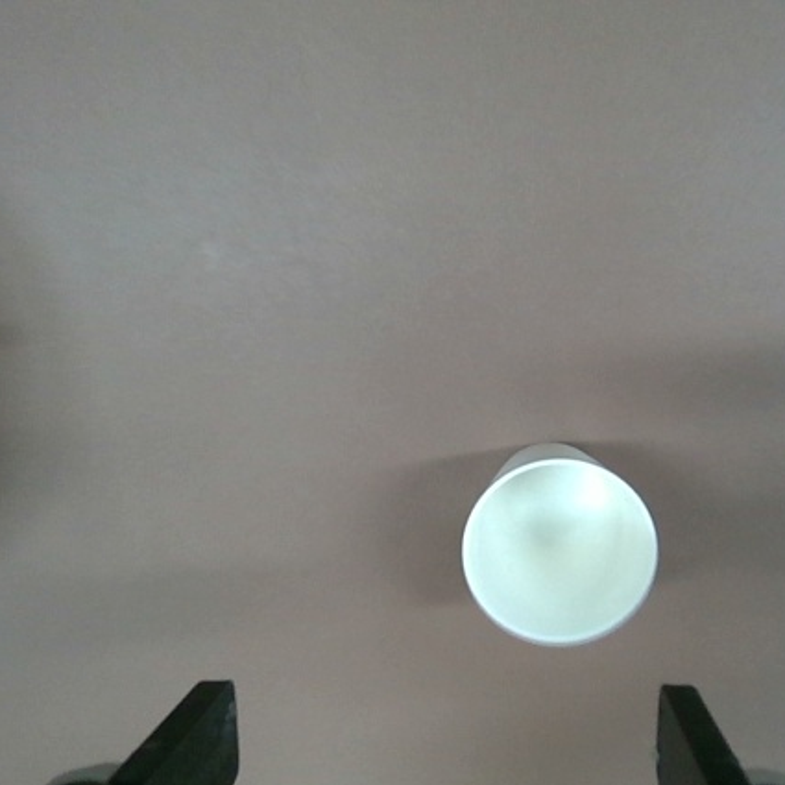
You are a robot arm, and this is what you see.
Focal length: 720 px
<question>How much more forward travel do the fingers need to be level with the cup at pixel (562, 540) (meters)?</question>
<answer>Around 0.202 meters forward.</answer>
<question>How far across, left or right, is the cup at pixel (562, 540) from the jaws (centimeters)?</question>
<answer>Looks like 4.6 centimeters right.</answer>
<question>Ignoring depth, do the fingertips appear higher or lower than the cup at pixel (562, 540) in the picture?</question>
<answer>The fingertips are lower in the picture.</answer>
